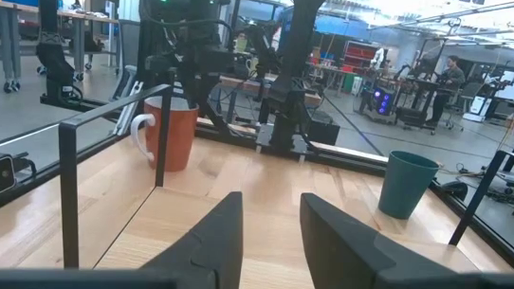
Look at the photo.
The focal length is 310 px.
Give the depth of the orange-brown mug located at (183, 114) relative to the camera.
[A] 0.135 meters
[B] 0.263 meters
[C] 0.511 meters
[C] 0.511 meters
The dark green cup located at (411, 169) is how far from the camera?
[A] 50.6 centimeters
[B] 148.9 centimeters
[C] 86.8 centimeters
[A] 50.6 centimeters
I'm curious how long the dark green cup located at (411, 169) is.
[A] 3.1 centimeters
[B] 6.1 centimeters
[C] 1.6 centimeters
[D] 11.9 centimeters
[D] 11.9 centimeters
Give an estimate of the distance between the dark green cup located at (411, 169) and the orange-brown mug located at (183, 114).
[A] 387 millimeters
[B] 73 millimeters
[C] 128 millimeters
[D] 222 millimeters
[A] 387 millimeters
